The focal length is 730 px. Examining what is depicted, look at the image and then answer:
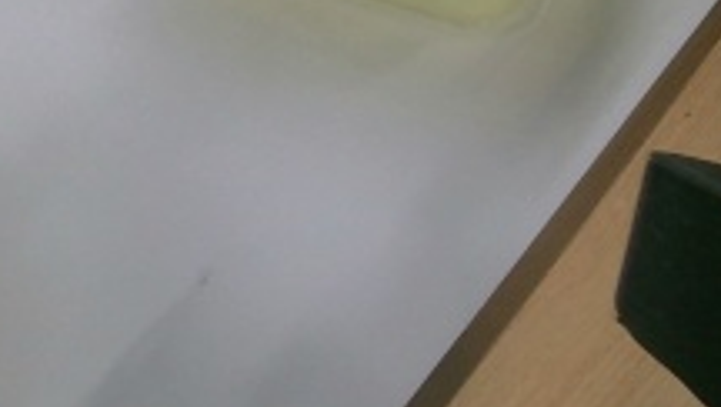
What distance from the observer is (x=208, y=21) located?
6.91 inches

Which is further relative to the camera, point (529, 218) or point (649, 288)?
point (529, 218)

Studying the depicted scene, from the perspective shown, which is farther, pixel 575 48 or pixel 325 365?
pixel 575 48

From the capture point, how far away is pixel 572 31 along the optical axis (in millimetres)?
188

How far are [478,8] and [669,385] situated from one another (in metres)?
0.10

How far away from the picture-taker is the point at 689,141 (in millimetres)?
196

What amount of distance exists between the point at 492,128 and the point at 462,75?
1.6cm

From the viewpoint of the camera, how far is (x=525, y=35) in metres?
0.19

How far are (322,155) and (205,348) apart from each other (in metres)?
0.05

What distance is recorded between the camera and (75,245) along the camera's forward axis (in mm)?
141

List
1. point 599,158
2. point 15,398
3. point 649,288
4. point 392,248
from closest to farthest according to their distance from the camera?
point 649,288 → point 15,398 → point 392,248 → point 599,158

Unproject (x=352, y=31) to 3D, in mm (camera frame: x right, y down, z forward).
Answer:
(-3, -42, 180)

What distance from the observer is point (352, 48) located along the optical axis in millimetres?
177

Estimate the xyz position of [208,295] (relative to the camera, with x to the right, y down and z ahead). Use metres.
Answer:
(-0.030, 0.018, 0.140)

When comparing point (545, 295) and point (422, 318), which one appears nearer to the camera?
point (422, 318)

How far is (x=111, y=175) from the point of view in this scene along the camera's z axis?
151 millimetres

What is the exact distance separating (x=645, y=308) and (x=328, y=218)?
0.07m

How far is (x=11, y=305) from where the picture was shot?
0.13 metres

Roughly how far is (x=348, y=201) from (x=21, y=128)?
75 mm

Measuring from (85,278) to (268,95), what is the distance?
0.06m

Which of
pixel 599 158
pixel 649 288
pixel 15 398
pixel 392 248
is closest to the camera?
pixel 649 288

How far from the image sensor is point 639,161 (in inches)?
7.47

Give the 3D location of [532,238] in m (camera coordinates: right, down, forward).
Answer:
(0.035, 0.007, 0.157)
